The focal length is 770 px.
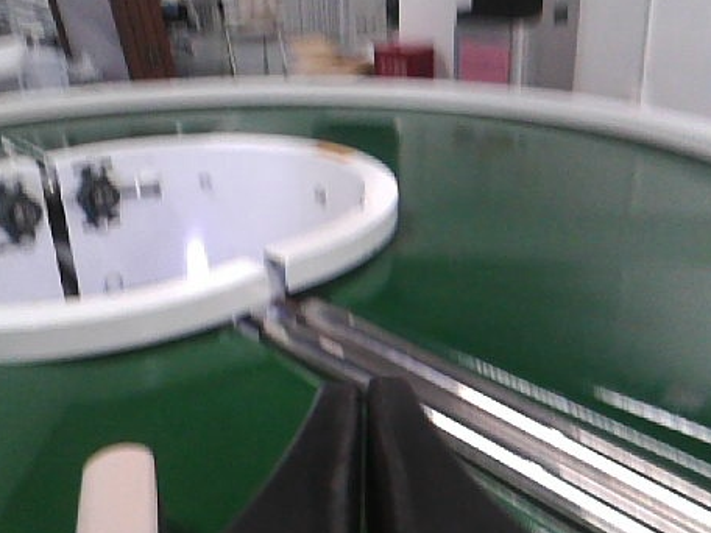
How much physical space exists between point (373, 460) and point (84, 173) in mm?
1082

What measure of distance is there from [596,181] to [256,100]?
0.85 metres

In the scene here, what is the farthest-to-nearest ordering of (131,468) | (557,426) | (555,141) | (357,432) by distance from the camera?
(555,141)
(557,426)
(131,468)
(357,432)

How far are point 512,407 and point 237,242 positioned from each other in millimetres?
689

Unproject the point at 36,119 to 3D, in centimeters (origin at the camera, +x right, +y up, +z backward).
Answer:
(-63.9, 29.7, -154.6)

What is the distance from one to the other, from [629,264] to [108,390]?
19.93 inches

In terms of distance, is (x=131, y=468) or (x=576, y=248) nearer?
(x=131, y=468)

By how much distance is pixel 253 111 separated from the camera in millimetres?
1584

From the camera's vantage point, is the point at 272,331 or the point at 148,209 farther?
the point at 148,209

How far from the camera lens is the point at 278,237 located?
3.714 ft

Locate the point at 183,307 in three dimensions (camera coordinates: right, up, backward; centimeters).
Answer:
(-14.5, -3.5, -64.9)

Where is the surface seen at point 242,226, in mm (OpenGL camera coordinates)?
(-169, 60, -1155)

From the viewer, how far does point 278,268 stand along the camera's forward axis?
70.4 centimetres

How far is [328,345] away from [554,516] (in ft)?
0.82

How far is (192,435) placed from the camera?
0.53m

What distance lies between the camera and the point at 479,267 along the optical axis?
30.69 inches

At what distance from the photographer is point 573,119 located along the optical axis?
1.36 meters

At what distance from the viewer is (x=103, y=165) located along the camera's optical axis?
1117 mm

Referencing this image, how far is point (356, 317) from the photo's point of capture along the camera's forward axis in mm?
690

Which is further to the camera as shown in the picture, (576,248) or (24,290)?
(24,290)

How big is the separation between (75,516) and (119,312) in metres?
0.20

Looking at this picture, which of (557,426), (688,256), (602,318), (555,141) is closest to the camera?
(557,426)

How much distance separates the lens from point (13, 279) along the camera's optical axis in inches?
41.38
